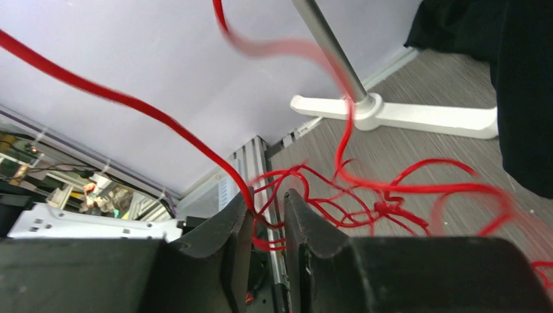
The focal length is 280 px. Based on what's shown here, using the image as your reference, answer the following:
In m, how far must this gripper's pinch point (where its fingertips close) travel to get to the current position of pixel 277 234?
0.339

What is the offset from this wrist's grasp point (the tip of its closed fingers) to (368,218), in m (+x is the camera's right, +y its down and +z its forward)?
(0.129, 0.060, 0.225)

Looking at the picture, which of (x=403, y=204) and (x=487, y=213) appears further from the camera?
(x=403, y=204)

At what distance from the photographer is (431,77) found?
42.1cm

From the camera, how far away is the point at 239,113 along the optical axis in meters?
0.610

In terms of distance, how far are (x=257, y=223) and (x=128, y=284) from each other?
47.4 cm

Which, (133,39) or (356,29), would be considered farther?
(356,29)

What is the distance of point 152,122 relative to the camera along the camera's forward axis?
595 millimetres

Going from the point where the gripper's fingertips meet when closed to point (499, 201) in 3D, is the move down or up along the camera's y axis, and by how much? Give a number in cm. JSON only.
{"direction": "down", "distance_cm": 2.4}

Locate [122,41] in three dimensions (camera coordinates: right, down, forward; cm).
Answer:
(-25.3, -20.0, 47.1)

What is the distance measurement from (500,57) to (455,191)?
0.230 metres

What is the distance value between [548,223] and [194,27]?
1.713 ft

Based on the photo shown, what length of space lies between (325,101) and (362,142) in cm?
12.7

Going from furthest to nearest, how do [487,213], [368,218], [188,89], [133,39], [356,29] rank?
1. [188,89]
2. [356,29]
3. [133,39]
4. [368,218]
5. [487,213]

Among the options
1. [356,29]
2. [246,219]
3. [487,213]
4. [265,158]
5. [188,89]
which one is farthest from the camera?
[265,158]

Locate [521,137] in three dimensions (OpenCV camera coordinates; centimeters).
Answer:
(13.9, -1.3, 15.6)

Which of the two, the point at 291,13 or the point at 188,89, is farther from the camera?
the point at 188,89

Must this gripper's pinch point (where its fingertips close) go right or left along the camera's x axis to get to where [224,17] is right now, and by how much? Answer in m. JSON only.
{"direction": "left", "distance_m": 0.078}

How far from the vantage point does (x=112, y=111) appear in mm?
562

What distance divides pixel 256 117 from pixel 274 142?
82 mm

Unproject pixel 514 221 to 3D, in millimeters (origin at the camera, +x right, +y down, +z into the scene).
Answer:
(235, 60, 271)

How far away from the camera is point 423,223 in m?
0.322

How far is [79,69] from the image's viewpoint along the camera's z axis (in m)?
0.493

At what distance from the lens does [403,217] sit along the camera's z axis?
344 millimetres

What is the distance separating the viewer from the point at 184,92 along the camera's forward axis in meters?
0.556

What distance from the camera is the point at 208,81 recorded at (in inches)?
21.47

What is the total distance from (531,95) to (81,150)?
0.712 metres
